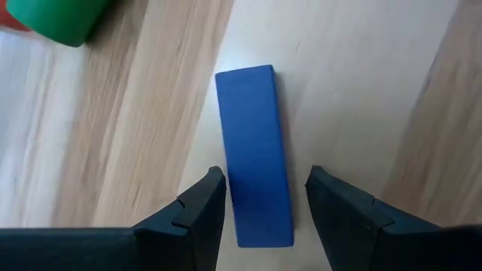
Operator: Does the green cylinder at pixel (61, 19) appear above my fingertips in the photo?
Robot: Yes.
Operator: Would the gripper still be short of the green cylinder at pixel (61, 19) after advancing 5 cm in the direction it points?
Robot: no
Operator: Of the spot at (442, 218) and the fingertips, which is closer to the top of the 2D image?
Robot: The fingertips are closer to the top edge than the spot at (442, 218).
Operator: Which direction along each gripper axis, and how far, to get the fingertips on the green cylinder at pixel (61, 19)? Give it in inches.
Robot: In the end effector's own frame, reaching the green cylinder at pixel (61, 19) takes a move of 3.6 in left, 2.7 in up and 0.9 in forward.
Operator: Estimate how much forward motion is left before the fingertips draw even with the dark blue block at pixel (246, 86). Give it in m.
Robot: The dark blue block at pixel (246, 86) is 0.005 m ahead.
